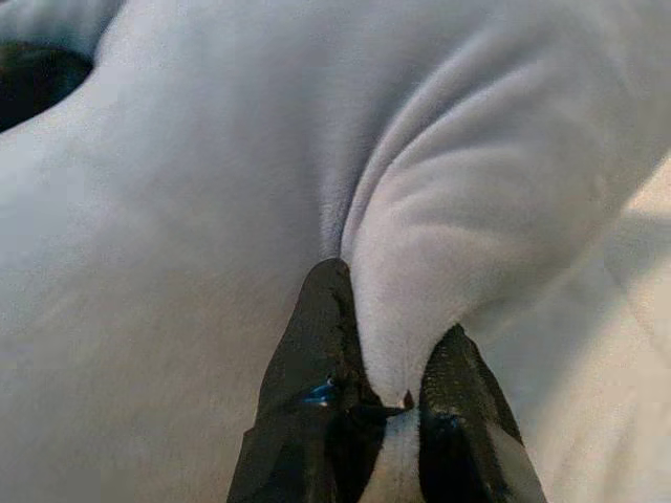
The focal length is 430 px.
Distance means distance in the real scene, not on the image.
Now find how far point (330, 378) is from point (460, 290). Roughly 2.7 cm in a straight line.
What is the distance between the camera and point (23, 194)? Somewhere near 9.9 cm.
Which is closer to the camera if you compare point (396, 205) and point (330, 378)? That's point (330, 378).
